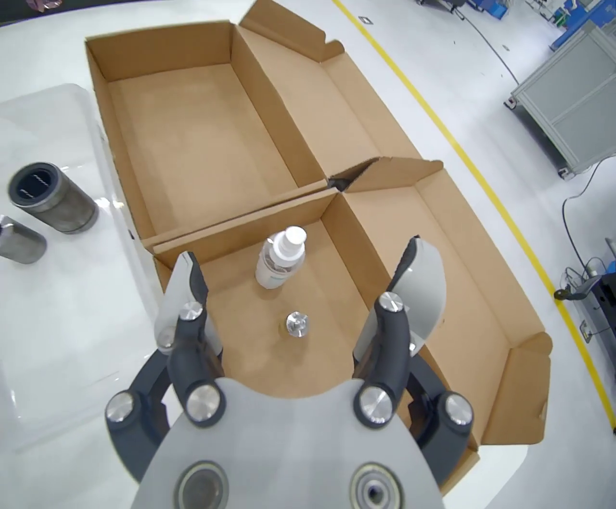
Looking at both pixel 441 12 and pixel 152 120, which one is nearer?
pixel 152 120

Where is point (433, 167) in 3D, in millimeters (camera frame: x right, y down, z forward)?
(221, -127, 369)

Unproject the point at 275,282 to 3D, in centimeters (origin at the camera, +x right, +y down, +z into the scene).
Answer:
(-2.7, 4.1, 24.8)

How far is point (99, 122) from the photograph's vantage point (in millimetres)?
229

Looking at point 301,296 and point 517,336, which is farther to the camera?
point 517,336

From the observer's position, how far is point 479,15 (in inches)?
95.80

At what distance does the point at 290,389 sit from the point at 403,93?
1.784m

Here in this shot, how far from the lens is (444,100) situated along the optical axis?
1535 mm

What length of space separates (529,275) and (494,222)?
34.7 cm

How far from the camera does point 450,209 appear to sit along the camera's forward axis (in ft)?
1.242

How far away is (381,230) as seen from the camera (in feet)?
0.924

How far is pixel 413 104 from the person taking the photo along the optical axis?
4.674 ft

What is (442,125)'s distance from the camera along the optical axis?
1.422m

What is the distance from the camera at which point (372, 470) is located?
0.046m

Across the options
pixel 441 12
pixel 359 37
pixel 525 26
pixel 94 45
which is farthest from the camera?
pixel 525 26

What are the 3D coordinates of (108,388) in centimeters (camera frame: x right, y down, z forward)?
(-19.5, 14.6, 22.0)

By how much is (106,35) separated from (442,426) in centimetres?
50.7

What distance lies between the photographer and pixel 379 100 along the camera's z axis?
0.433m

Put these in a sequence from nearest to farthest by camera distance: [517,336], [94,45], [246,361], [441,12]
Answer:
[246,361] < [94,45] < [517,336] < [441,12]

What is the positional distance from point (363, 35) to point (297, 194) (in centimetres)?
202.4

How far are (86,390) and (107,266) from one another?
0.130 m

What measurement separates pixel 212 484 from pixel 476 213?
5.158ft

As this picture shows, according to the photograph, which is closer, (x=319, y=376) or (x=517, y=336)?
(x=319, y=376)
